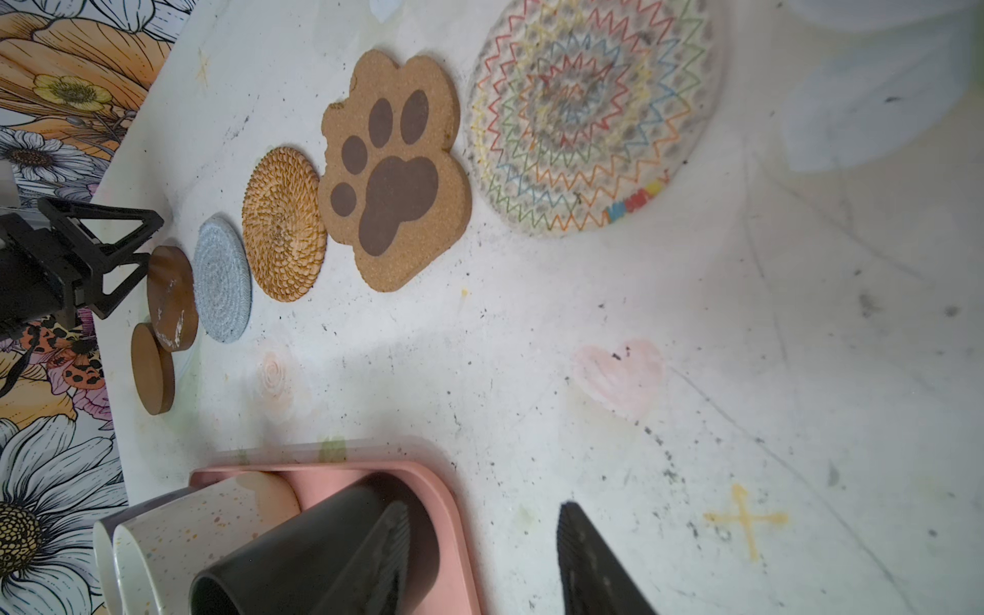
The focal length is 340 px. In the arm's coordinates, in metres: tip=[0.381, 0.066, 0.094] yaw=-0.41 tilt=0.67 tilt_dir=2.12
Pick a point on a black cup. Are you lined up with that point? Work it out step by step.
Black cup: at (298, 559)
Where the gripper would land if it went straight down: (571, 423)
Gap right in the image ≈ -0.104 m
Gap up in the image ≈ -0.058 m
Image right, in the arm's axes = (cos(yaw), sin(yaw)) = (cos(-0.41), sin(-0.41)) = (0.917, -0.399)
Image up, in the arm's axes = (-sin(yaw), cos(yaw)) = (0.399, 0.917)
Move = gap right · image right + gap up · image up = -0.104 · (0.917, -0.399) + (-0.058) · (0.399, 0.917) = (-0.119, -0.012) m
Target = tip + move = (0.381, 0.066) + (-0.119, -0.012) = (0.262, 0.054) m
Distance to move = √((-0.119)² + (-0.012)²) = 0.120 m
Lined up (within 0.02 m)? 0.120 ≥ 0.02, so no
